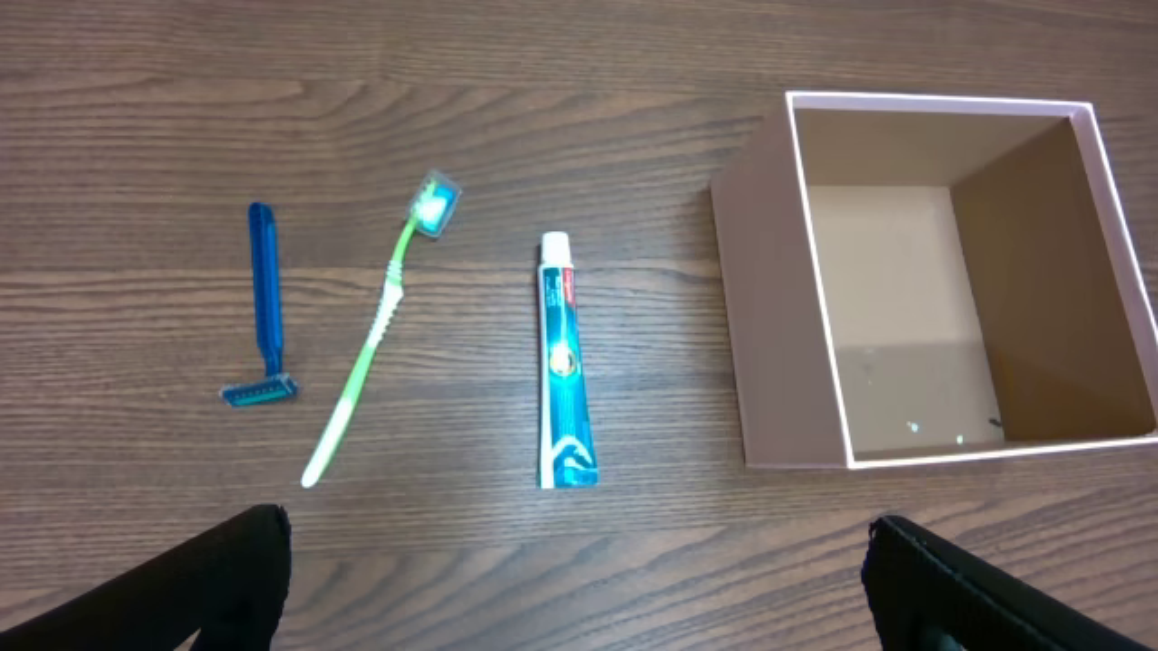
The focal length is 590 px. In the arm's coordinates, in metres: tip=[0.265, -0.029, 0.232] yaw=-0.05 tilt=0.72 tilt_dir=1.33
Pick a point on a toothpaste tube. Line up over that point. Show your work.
Toothpaste tube: at (569, 469)
Spot straight below the gripper: (504, 491)
Offset right in the image ~ 0.034 m
Offset up in the image ~ 0.012 m
Image right, in the arm's axes = (cos(yaw), sin(yaw)) = (cos(-0.05), sin(-0.05)) = (0.999, -0.050)
Image up, in the arm's axes = (-sin(yaw), cos(yaw)) = (0.050, 0.999)
Move = offset right * image right + offset up * image up = 0.034 * (0.999, -0.050) + 0.012 * (0.050, 0.999) = (0.035, 0.010) m
New position = tip + move = (0.265, -0.029) + (0.035, 0.010) = (0.300, -0.019) m
Distance to move = sqrt(0.035**2 + 0.010**2) = 0.036 m
Lined up before moving (within 0.02 m)? 0.036 >= 0.02, so no
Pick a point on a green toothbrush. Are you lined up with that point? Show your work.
Green toothbrush: at (436, 199)
Spot straight below the gripper: (504, 491)
Offset right in the image ~ -0.046 m
Offset up in the image ~ 0.163 m
Image right, in the arm's axes = (cos(yaw), sin(yaw)) = (cos(-0.05), sin(-0.05)) = (0.999, -0.050)
Image up, in the arm's axes = (-sin(yaw), cos(yaw)) = (0.050, 0.999)
Move = offset right * image right + offset up * image up = -0.046 * (0.999, -0.050) + 0.163 * (0.050, 0.999) = (-0.038, 0.165) m
New position = tip + move = (0.265, -0.029) + (-0.038, 0.165) = (0.227, 0.136) m
Distance to move = sqrt((-0.038)**2 + 0.165**2) = 0.169 m
Lined up (within 0.02 m)? 0.169 >= 0.02, so no
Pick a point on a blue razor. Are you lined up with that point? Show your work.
Blue razor: at (275, 387)
Spot straight below the gripper: (504, 491)
Offset right in the image ~ -0.122 m
Offset up in the image ~ 0.051 m
Image right, in the arm's axes = (cos(yaw), sin(yaw)) = (cos(-0.05), sin(-0.05)) = (0.999, -0.050)
Image up, in the arm's axes = (-sin(yaw), cos(yaw)) = (0.050, 0.999)
Move = offset right * image right + offset up * image up = -0.122 * (0.999, -0.050) + 0.051 * (0.050, 0.999) = (-0.119, 0.057) m
New position = tip + move = (0.265, -0.029) + (-0.119, 0.057) = (0.146, 0.028) m
Distance to move = sqrt((-0.119)**2 + 0.057**2) = 0.132 m
Lined up (within 0.02 m)? 0.132 >= 0.02, so no
